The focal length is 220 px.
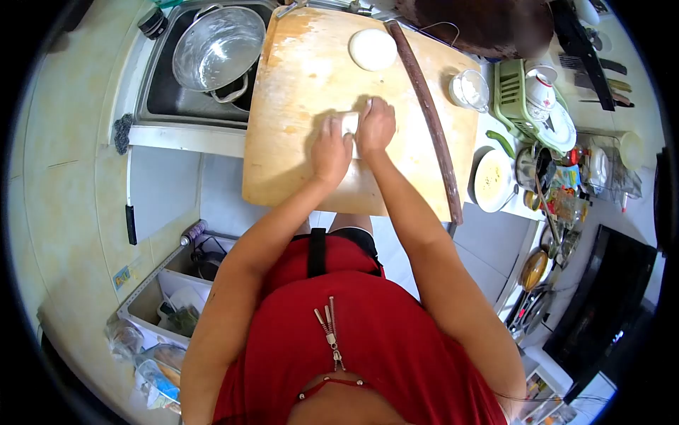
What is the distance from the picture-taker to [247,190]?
1.589 feet

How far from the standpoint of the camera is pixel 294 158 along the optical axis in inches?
18.89

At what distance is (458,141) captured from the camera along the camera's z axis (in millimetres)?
530

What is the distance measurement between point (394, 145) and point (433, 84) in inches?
8.21

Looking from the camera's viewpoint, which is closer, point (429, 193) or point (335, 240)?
point (335, 240)

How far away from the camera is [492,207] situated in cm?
62.6

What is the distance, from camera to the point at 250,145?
0.455 m

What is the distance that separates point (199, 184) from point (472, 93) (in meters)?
1.390

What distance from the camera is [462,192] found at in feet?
1.883

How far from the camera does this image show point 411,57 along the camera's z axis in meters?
0.423

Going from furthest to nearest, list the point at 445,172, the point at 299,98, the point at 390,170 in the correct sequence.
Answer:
1. the point at 445,172
2. the point at 299,98
3. the point at 390,170

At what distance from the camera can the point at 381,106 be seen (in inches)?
15.96

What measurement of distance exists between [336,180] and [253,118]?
24.0 cm

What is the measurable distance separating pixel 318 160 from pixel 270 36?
1.106 ft

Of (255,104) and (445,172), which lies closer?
(255,104)

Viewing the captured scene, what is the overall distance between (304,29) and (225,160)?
96.9cm

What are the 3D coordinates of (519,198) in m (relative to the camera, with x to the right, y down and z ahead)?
(0.727, -0.010, 0.660)

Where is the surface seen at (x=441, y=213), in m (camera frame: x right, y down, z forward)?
(0.293, 0.037, 0.580)

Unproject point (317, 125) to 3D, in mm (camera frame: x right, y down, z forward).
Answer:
(-50, -170, 470)

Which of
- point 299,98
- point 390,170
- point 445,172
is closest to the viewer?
point 390,170

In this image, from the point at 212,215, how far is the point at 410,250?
1266 mm

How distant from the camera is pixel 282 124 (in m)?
0.456
